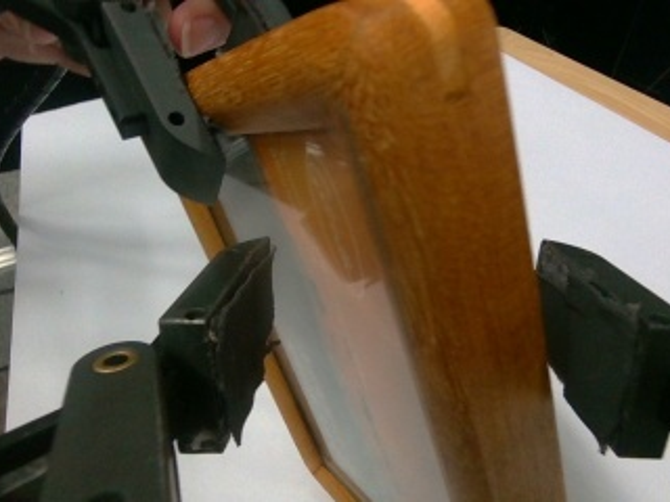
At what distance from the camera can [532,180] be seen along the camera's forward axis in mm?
345

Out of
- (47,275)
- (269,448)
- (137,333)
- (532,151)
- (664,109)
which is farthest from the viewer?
(664,109)

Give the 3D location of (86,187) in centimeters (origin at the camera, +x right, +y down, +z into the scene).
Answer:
(-20.4, -5.3, 38.4)

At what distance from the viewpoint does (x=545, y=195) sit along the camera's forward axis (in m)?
0.33

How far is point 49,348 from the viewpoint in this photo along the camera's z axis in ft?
0.88

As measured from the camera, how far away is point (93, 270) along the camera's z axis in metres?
0.31

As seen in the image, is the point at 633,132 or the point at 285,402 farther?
the point at 633,132

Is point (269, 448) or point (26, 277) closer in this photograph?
point (269, 448)

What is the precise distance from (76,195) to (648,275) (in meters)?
0.42

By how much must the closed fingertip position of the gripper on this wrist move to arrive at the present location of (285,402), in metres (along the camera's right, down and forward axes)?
(-0.034, 0.056, 0.075)

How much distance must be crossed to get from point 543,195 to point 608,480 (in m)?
0.20

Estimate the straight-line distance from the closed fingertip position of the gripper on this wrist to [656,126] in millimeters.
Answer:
443

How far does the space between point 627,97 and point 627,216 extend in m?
0.23

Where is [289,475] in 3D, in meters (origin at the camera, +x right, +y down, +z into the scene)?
(-0.020, 0.102, 0.207)

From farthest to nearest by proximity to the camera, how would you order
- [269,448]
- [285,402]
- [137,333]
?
[137,333] > [269,448] > [285,402]

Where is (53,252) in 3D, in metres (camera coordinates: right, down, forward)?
(-0.198, 0.001, 0.329)

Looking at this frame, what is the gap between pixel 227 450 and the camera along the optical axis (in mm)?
218

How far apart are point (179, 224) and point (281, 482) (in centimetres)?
20.5

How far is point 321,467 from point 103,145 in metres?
0.36

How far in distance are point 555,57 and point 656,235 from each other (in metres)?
0.33

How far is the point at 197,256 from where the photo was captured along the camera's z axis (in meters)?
0.32

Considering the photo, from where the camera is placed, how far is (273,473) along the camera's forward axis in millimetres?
209

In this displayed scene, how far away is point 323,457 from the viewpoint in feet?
0.64

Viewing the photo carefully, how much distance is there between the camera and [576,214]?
1.035 ft

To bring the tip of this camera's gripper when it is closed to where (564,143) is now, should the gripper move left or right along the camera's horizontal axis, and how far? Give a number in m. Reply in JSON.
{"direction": "right", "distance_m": 0.183}

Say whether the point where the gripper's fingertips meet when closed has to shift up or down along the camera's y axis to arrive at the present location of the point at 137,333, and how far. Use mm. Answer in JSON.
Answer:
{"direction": "down", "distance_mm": 42}
